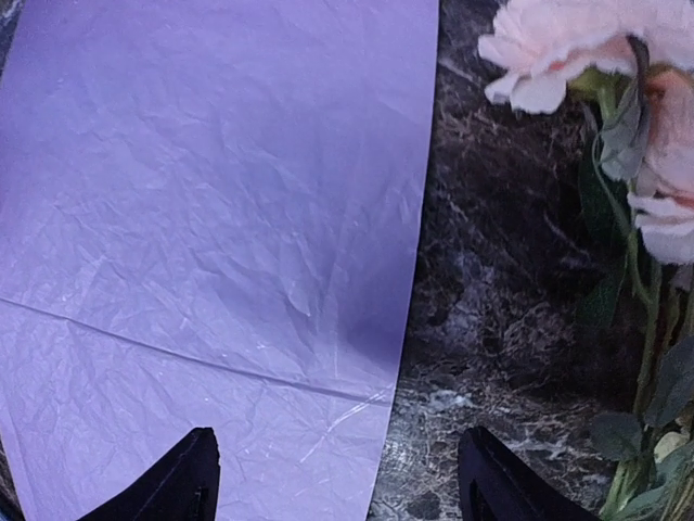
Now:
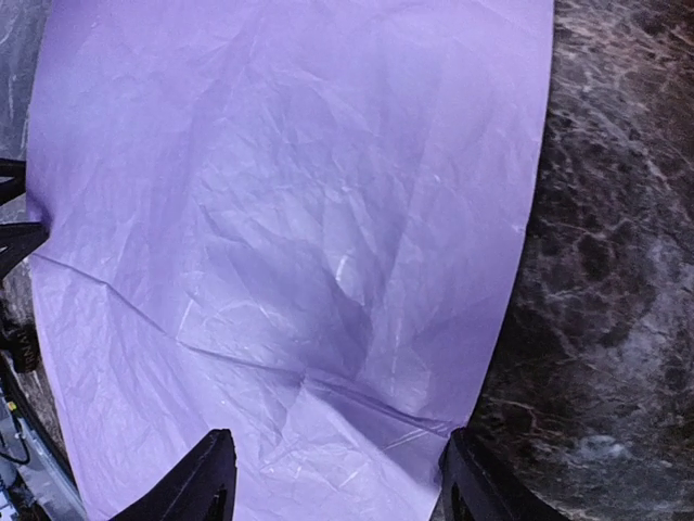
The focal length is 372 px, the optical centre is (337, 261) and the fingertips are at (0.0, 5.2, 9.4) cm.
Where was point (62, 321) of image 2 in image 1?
[16, 359]
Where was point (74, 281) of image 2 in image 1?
[29, 319]
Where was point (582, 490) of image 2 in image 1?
[443, 435]
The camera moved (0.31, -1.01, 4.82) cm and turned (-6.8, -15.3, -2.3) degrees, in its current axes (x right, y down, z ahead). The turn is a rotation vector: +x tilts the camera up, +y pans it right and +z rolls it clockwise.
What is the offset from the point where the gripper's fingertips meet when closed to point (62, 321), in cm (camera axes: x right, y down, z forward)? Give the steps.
Same point in image 1: (16, 359)
Lens distortion: too large to triangulate
Estimated depth ≈ 19.6 cm
Right of the camera ≈ -18.1 cm
Down from the camera ≈ 4.0 cm
From the fingertips = (right, down, depth) − fingertips = (-18.1, 4.0, 19.6) − (0.0, 5.2, 9.4) = (-18.1, -1.2, 10.2) cm
Would closing now pinch that exact spot? no
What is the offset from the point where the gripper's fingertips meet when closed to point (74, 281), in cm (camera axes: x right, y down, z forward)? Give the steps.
Same point in image 1: (29, 319)
Lens distortion: too large to triangulate
Estimated depth ≈ 18.0 cm
Right of the camera ≈ -15.4 cm
Down from the camera ≈ 1.2 cm
From the fingertips = (right, down, depth) − fingertips = (-15.4, 1.2, 18.0) − (0.0, 5.2, 9.4) = (-15.4, -4.0, 8.6) cm
Would closing now pinch that exact spot? no
